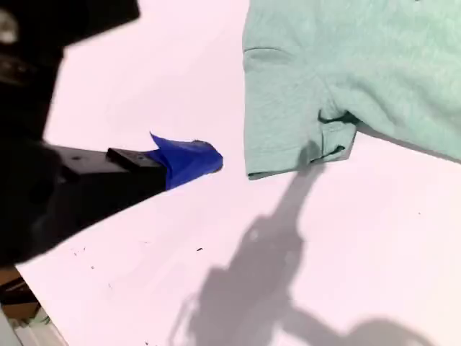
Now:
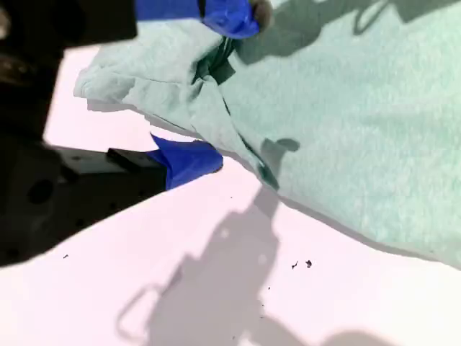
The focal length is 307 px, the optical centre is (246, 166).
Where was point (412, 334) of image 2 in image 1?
out of view
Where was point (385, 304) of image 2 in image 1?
out of view
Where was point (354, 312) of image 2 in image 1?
out of view
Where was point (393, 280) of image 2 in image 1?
out of view
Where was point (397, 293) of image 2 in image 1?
out of view
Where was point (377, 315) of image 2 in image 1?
out of view
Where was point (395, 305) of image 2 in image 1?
out of view
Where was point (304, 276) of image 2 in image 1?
out of view
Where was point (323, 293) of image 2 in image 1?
out of view
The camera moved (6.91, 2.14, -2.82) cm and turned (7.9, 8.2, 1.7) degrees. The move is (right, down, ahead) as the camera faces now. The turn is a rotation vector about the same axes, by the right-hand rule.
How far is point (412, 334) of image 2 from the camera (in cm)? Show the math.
In image 1: out of view, so can't triangulate
Depth by eye: about 11.7 cm
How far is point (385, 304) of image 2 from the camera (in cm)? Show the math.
In image 1: out of view, so can't triangulate
Depth by eye: about 12.2 cm
